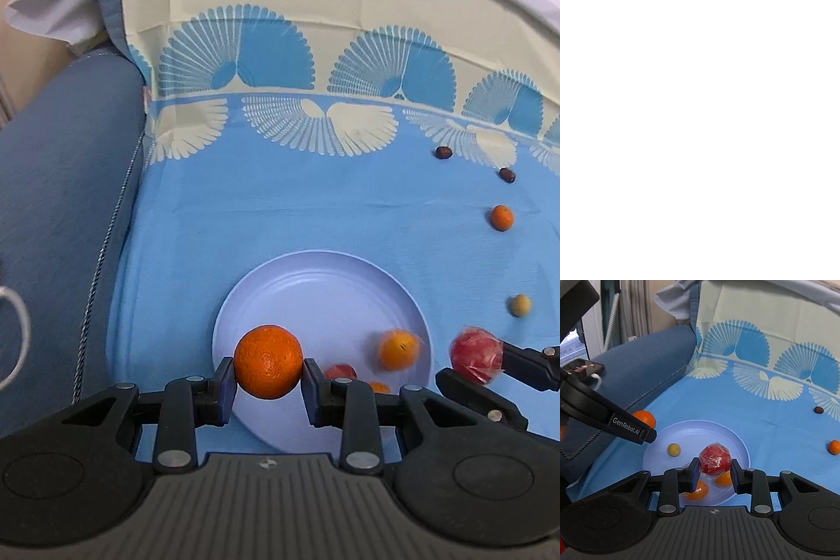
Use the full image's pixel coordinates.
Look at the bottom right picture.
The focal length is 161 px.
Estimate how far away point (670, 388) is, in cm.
47.5
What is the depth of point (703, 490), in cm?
23.5
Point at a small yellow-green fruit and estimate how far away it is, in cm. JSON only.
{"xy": [673, 449], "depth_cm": 29.9}
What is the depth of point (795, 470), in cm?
29.5
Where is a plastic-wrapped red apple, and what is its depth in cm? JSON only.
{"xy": [715, 459], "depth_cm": 13.1}
